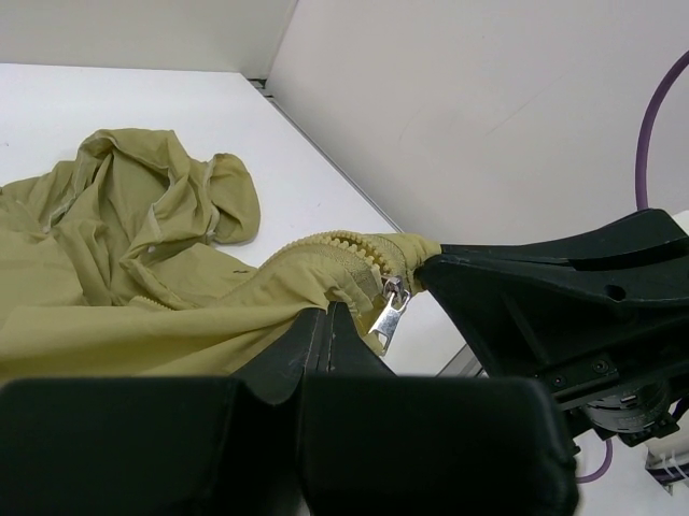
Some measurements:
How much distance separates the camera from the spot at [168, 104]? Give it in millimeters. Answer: 686 mm
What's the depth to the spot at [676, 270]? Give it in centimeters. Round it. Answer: 17 cm
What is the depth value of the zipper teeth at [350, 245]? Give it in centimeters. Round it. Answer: 16 cm
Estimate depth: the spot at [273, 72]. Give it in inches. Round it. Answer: 36 in
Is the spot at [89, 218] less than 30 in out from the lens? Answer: Yes
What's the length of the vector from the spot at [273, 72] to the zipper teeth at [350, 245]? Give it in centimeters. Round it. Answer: 88 cm
